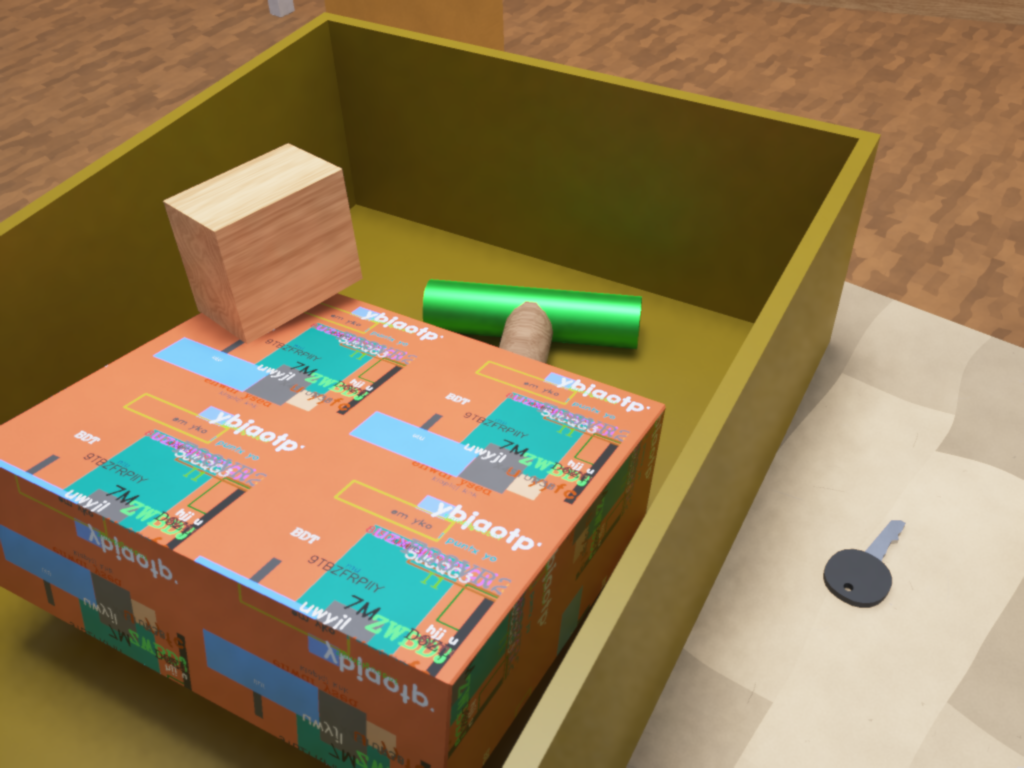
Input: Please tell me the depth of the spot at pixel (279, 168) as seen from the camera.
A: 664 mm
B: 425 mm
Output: B
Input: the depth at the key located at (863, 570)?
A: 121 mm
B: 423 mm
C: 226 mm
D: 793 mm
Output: B
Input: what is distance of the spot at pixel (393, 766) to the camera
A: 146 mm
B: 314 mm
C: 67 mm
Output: B
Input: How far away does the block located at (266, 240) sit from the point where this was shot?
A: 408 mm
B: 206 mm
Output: A
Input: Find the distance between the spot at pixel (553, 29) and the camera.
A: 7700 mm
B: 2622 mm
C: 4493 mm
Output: B
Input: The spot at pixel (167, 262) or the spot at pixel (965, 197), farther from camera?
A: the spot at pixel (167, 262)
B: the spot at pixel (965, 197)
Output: B
